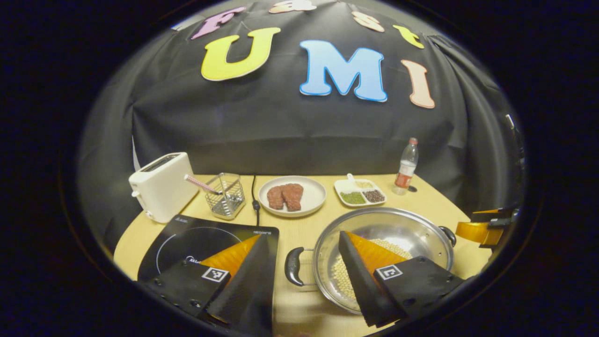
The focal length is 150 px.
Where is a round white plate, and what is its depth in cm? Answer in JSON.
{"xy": [315, 192], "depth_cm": 50.6}
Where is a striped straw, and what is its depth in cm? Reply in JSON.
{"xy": [188, 177], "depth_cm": 29.7}
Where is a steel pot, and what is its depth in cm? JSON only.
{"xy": [410, 238], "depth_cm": 23.4}
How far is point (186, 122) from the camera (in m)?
0.48
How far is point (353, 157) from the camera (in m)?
0.59
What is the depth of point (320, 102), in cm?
50.0
